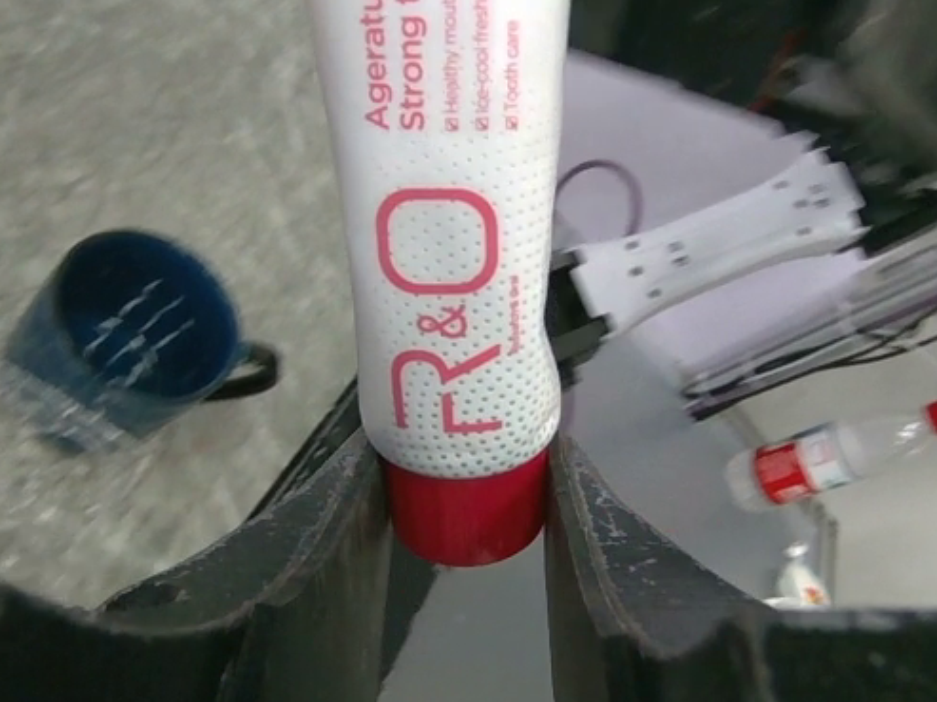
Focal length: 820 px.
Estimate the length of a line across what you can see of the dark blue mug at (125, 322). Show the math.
Actual size ≈ 9.2 cm
Edges: (93, 235), (164, 423)
Size in pixels = √((164 − 93)² + (423 − 235)²) = 201 px
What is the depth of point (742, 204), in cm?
52.9
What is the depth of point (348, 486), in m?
0.108
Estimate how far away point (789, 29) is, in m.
0.181
